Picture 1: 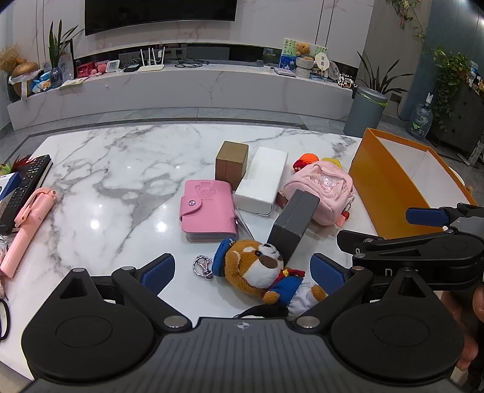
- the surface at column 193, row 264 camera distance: 258 millimetres
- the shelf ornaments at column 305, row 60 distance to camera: 1429 millimetres
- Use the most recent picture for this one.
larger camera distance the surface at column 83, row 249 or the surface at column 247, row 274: the surface at column 83, row 249
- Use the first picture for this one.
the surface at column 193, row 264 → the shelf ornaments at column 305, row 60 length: 1747 millimetres
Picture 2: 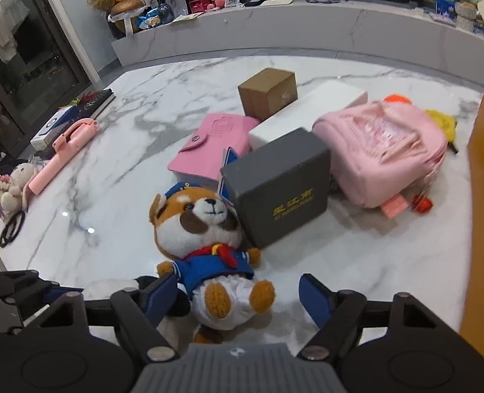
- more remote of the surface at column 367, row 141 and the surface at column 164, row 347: the surface at column 367, row 141
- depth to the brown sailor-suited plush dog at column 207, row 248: 169 millimetres
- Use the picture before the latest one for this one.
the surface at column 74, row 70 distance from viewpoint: 1349 millimetres
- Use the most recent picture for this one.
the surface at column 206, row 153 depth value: 265 millimetres
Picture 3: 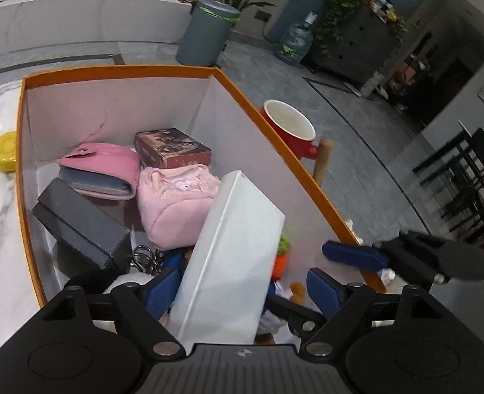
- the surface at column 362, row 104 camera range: 2369 millimetres
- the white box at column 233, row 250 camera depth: 131 millimetres
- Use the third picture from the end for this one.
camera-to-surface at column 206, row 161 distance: 401 millimetres
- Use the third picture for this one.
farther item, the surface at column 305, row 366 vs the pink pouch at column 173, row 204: the pink pouch at column 173, row 204
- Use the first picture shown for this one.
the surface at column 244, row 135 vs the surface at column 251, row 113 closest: the surface at column 244, row 135
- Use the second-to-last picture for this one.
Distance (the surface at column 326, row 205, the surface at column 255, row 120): 128 millimetres
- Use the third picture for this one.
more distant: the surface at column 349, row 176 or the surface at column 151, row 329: the surface at column 349, row 176
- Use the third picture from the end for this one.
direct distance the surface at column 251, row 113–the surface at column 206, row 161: 1216 millimetres
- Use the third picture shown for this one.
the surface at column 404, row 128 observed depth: 2893 millimetres
